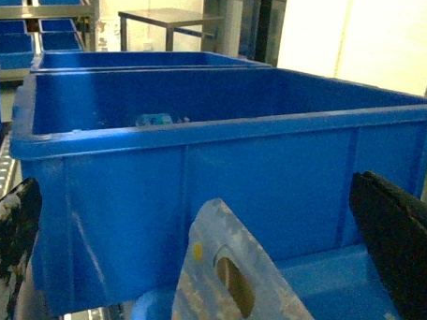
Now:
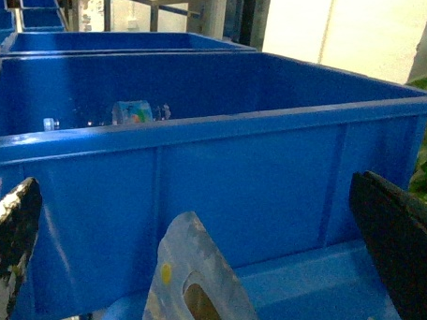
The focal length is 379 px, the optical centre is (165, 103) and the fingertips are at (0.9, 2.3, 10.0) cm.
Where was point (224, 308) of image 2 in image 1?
[250, 272]
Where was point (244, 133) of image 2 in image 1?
[262, 134]
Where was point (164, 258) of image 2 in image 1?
[195, 239]
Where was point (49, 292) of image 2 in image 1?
[85, 282]
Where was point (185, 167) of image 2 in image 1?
[209, 166]
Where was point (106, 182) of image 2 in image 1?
[138, 178]
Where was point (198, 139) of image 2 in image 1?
[221, 139]
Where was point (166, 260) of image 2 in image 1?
[197, 240]
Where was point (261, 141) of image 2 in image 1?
[277, 143]
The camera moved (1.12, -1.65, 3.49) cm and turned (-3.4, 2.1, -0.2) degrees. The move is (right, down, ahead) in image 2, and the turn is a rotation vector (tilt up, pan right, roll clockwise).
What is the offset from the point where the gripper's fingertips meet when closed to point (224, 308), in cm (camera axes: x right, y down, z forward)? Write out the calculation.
Same point in image 1: (250, 272)
Lens distortion: small
Without the rotation = (250, 272) rotated by (3.4, -2.1, 0.2) degrees = (233, 245)
Shift in y = 245 - 308 = -63 px
Pixels from centre = 245 - 103 = 142 px
Depth = (focal length * move down - pixels from centre * move ahead) / shift = (379 * (-1.65) - 142 * 3.49) / (-63) = (-625.35 - 495.58) / (-63) = -1120.93 / (-63) = 17.8 cm
Right of the camera = (x - centre x) * depth / focal length = (224 - 165) * 17.8 / 379 = 2.8 cm
Down from the camera = (y - centre y) * depth / focal length = (308 - 103) * 17.8 / 379 = 9.6 cm
Offset = (right, down, depth) - fingertips = (2.8, 9.6, 17.8) - (0.9, 2.3, 10.0) = (1.9, 7.3, 7.8) cm
Between the fingers? no
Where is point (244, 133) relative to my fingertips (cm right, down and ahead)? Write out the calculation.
Same point in image 1: (262, 134)
Lens distortion: small
Without the rotation = (262, 134) rotated by (3.4, -2.1, 0.2) degrees = (247, 112)
Shift in y = 112 - 133 = -21 px
Pixels from centre = 112 - 103 = 9 px
Depth = (focal length * move down - pixels from centre * move ahead) / shift = (379 * (-1.65) - 9 * 3.49) / (-21) = (-625.35 - 31.41) / (-21) = -656.76 / (-21) = 31.3 cm
Right of the camera = (x - centre x) * depth / focal length = (244 - 165) * 31.3 / 379 = 6.5 cm
Down from the camera = (y - centre y) * depth / focal length = (133 - 103) * 31.3 / 379 = 2.5 cm
Offset = (right, down, depth) - fingertips = (6.5, 2.5, 31.3) - (0.9, 2.3, 10.0) = (5.6, 0.2, 21.3) cm
Between the fingers? no
